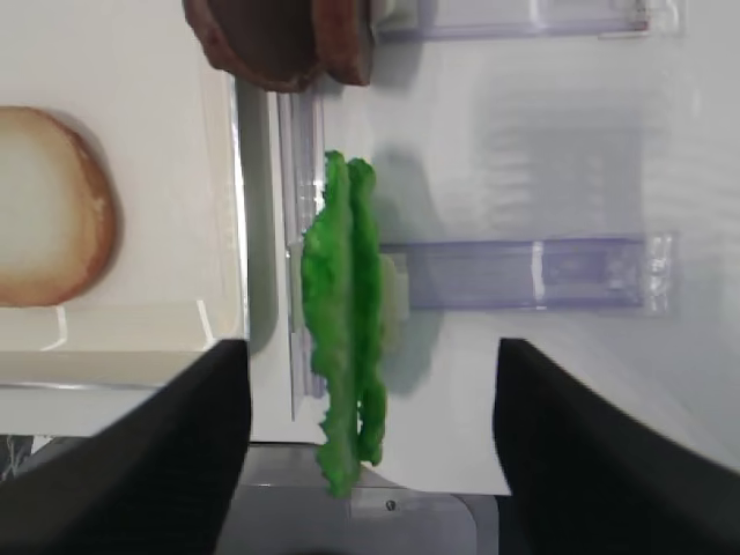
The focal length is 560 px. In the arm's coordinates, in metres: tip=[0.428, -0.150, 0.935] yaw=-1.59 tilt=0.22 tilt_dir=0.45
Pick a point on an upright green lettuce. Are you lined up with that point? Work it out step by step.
Upright green lettuce: at (345, 335)
Spot straight below the gripper: (389, 305)
Error right in the picture ≈ -0.012 m
Error up in the picture ≈ -0.003 m
Picture right, in the arm's axes = (cos(yaw), sin(yaw)) = (cos(-1.59), sin(-1.59)) = (-0.019, -1.000)
Picture up, in the arm's axes = (-sin(yaw), cos(yaw)) = (1.000, -0.019)
Move = error right × picture right + error up × picture up = -0.012 × (-0.019, -1.000) + (-0.003) × (1.000, -0.019) = (-0.003, 0.012) m
Target = tip + move = (0.428, -0.150) + (-0.003, 0.012) = (0.425, -0.138) m
Length of the move = √((-0.003)² + 0.012²) = 0.012 m
Lined up (within 0.02 m)? 0.012 < 0.02, so yes
